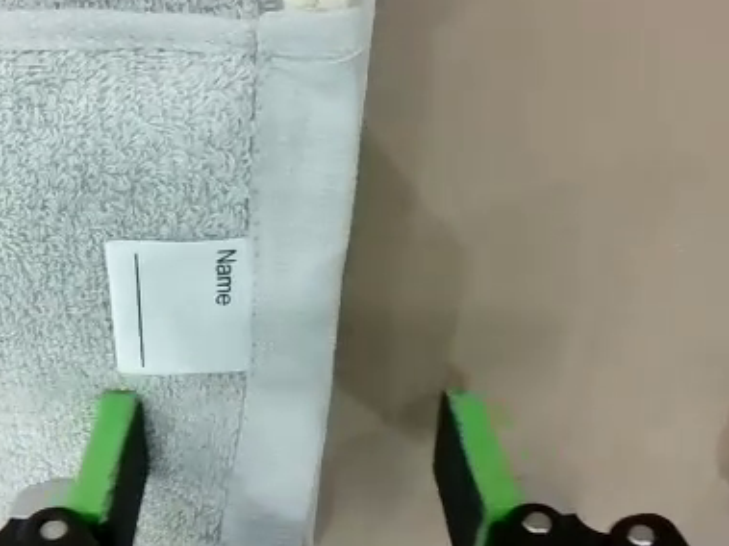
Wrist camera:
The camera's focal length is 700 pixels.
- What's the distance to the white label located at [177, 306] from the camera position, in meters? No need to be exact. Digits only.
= 0.13
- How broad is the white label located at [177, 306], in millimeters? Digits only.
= 27
